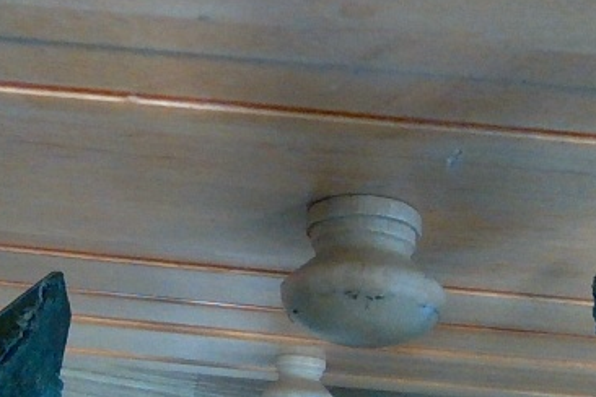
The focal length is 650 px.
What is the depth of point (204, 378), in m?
0.411
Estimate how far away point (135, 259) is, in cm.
13.8
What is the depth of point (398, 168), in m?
0.091
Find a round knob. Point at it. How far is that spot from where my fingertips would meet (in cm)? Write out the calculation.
Where the fingertips would meet: pixel (319, 289), depth ≈ 10.0 cm
Round knob: pixel (297, 396), depth ≈ 23.6 cm
Forward = object depth - fingertip depth = 23.6 - 10.0 = 13.6 cm
Right of the fingertips ≈ 0.3 cm
Down from the fingertips ≈ 7.0 cm
Straight-line distance = √(forward² + right² + down²) = √(13.6² + 0.3² + 7.0²) = 15.3 cm
